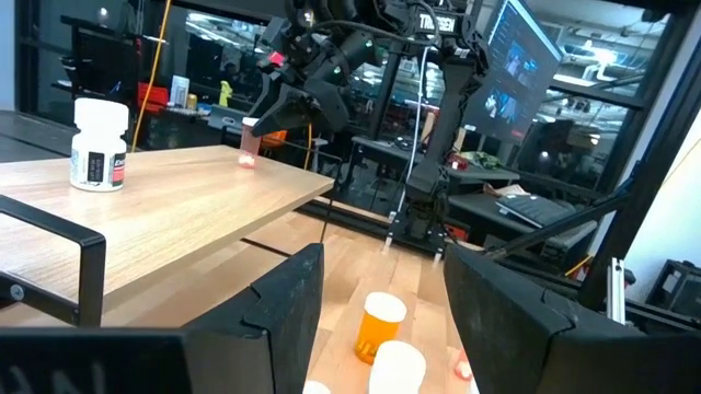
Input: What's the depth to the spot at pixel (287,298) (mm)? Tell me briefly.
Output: Somewhere near 71 mm.
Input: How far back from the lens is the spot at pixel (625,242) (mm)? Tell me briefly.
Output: Close to 668 mm.
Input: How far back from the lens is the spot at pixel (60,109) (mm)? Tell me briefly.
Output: Maybe 3253 mm.
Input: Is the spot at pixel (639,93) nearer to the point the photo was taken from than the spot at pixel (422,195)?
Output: No
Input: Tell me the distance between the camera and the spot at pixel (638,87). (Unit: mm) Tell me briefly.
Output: Approximately 2896 mm.
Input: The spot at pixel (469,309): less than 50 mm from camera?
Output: No
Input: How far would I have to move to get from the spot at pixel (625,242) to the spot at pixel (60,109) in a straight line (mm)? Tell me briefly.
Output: It comes to 4242 mm.
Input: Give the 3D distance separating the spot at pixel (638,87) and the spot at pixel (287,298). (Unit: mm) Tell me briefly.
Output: About 3806 mm apart.
